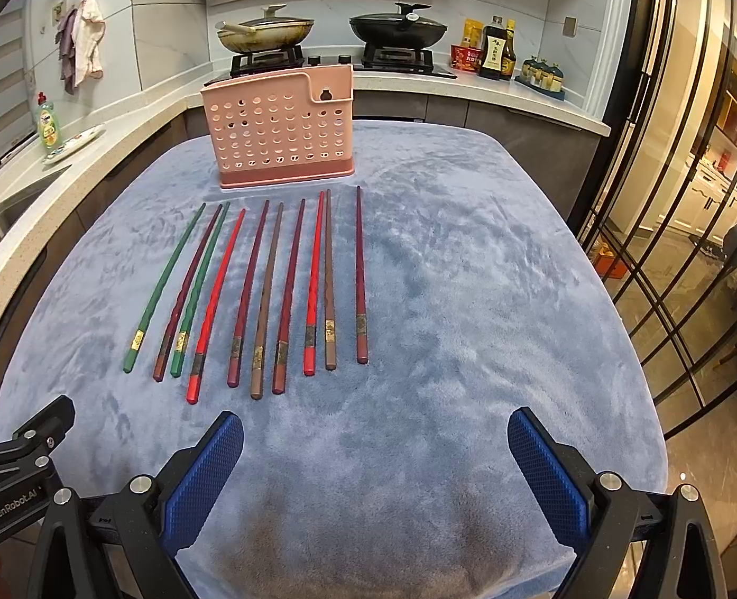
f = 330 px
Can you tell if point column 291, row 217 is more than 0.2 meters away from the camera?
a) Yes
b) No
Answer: a
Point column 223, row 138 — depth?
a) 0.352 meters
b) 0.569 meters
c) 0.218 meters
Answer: a
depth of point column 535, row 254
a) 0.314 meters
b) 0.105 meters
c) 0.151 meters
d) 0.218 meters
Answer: a
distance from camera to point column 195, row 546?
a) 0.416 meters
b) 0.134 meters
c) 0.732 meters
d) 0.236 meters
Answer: b
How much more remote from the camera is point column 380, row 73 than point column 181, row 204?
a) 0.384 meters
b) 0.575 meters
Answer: a
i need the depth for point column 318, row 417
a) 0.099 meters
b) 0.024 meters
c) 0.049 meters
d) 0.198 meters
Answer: d
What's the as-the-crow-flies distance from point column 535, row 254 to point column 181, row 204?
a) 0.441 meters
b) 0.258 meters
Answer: a
